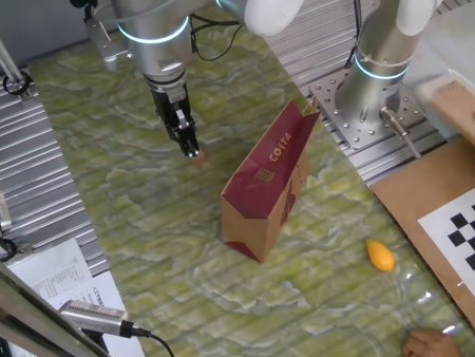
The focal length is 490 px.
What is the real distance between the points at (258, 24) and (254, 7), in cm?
2.4
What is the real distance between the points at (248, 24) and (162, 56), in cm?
14.6
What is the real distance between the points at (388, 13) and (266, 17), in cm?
41.1
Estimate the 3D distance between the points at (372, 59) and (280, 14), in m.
0.47
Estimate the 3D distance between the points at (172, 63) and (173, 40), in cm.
4.2
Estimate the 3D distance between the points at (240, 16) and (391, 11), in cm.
41.4
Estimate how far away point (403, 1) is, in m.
0.88
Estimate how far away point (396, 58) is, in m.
1.03
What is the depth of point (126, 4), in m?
0.63
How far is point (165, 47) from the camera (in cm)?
69.7
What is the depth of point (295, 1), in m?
0.64
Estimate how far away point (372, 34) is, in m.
1.01
